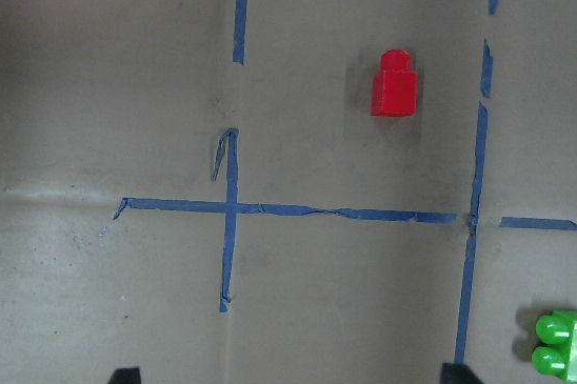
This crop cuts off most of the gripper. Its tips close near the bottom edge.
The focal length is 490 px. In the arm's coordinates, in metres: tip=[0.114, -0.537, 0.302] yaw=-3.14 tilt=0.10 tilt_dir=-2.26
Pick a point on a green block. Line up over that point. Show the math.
Green block: pixel (559, 358)
Spot straight below the gripper: (244, 251)
Error right in the picture ≈ 0.302 m
Error up in the picture ≈ -0.110 m
Picture right, in the arm's axes = (cos(yaw), sin(yaw)) = (cos(-3.14), sin(-3.14)) = (-1.000, -0.002)
Picture up, in the arm's axes = (-sin(yaw), cos(yaw)) = (0.002, -1.000)
Move = error right × picture right + error up × picture up = 0.302 × (-1.000, -0.002) + (-0.110) × (0.002, -1.000) = (-0.302, 0.109) m
Target = tip + move = (0.114, -0.537) + (-0.302, 0.109) = (-0.188, -0.428) m
Distance to move = √((-0.302)² + 0.109²) = 0.321 m
Lined up to begin with (within 0.02 m)? 0.321 ≥ 0.02, so no
